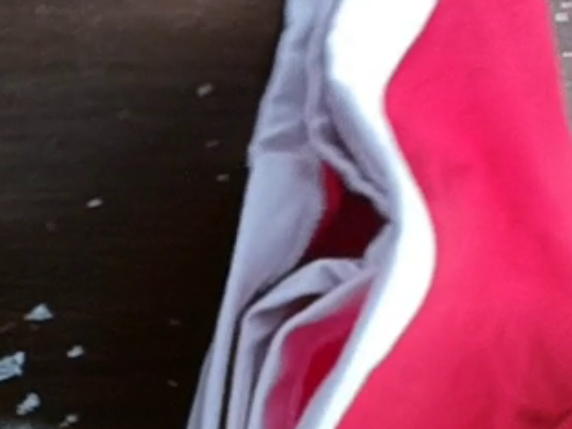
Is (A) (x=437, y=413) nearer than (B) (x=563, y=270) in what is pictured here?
Yes

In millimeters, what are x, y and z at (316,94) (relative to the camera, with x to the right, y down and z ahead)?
(7, -27, 139)

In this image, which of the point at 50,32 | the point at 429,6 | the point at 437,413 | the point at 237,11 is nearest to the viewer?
the point at 50,32

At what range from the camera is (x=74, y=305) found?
0.399 feet

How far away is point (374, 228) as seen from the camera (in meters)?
0.144

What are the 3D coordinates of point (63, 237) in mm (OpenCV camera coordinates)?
(-45, 4, 119)

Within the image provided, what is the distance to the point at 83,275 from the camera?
0.122 m

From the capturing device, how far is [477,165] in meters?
0.178

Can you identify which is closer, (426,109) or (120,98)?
(120,98)

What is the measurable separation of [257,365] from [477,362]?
98 millimetres

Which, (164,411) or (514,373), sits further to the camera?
(514,373)

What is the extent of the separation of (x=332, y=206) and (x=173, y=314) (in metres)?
0.044

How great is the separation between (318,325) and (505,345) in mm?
99

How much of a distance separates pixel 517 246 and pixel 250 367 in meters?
0.114

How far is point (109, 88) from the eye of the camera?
121 mm

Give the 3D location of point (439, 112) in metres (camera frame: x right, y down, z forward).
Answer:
(0.043, -0.028, 0.168)

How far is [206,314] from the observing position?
5.52 inches

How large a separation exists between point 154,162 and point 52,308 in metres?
0.038

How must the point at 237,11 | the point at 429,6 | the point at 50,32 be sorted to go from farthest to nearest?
the point at 429,6
the point at 237,11
the point at 50,32

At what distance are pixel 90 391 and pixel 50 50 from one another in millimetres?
73

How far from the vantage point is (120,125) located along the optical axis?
0.123m

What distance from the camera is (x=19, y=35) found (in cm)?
10.8

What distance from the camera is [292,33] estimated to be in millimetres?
142
